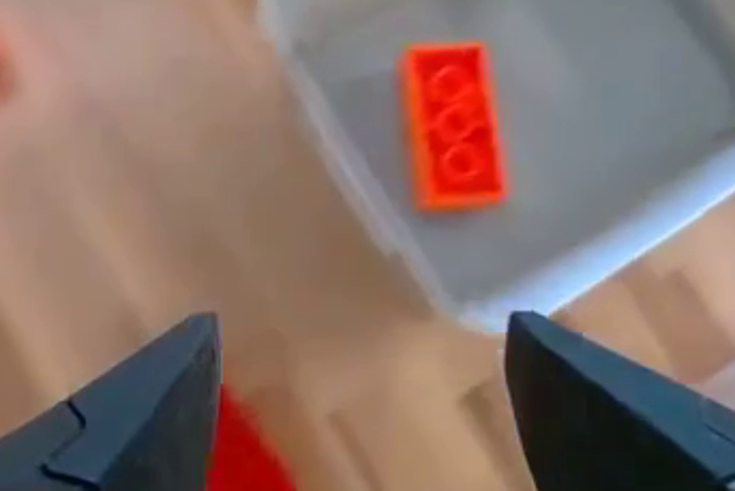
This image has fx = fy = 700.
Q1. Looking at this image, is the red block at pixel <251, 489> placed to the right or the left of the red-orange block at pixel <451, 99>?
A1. left

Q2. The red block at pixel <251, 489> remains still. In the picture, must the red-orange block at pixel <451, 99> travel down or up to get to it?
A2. down

